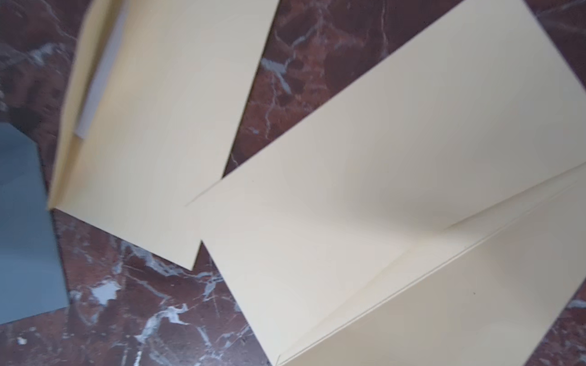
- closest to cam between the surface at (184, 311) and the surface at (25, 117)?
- The nearer one is the surface at (184, 311).
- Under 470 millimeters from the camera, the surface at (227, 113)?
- Yes
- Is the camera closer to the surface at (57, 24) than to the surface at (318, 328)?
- No
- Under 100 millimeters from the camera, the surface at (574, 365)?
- No
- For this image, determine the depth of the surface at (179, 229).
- 199 millimeters, roughly.
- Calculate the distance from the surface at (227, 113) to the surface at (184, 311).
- It's about 122 millimeters.
